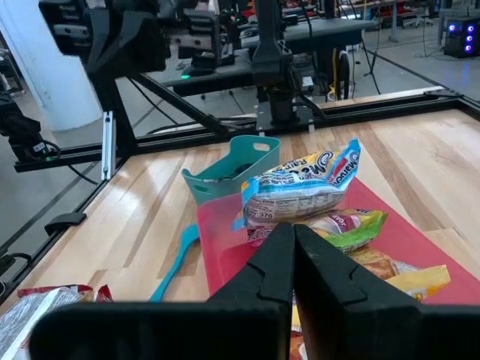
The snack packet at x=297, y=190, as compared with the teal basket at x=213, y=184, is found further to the right in the image.
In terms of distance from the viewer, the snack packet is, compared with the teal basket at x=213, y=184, closer.
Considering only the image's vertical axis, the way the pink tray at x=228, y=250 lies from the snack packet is down.
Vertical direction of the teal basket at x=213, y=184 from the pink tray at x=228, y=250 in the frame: up
